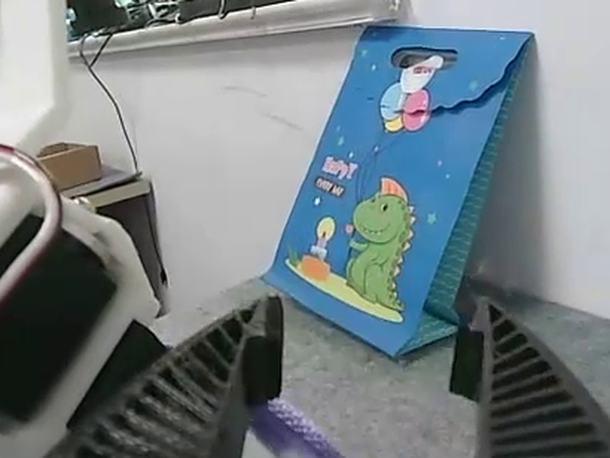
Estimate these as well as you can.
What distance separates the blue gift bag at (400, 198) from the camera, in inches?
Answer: It's 20.8 in away.
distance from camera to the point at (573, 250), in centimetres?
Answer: Roughly 52.0 cm.
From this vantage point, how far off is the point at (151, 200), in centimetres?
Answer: That's 118.5 cm.
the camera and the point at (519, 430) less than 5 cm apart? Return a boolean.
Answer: false
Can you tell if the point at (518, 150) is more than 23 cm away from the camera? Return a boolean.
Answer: true
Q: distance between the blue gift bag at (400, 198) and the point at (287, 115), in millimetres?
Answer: It comes to 292 mm.
